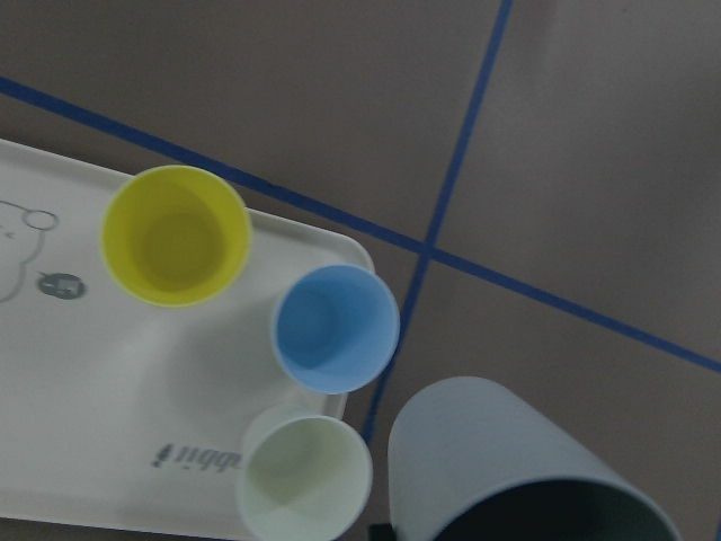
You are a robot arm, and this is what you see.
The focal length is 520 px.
- Is the camera more than 0.6 m away from the spot at 646,240? Return a boolean.
- False
- Compare the spot at 401,393 with the spot at 161,247: which one is closer to the camera?
- The spot at 161,247 is closer to the camera.
- Out of the spot at 54,316 and the spot at 625,335, which is closer in?
- The spot at 54,316 is closer.
- Find the depth of the spot at 99,419. (in metres)
- About 0.335 m.
- How far is it from the spot at 625,335 over to the spot at 54,316? (in metres)
- Best guess: 0.464 m.
- What's the depth of the spot at 429,508 in this frame? (in metres)
- The depth is 0.134 m.
- Give me the direct distance from the spot at 401,393 to the spot at 429,508. (in metres)
- Around 0.278 m.
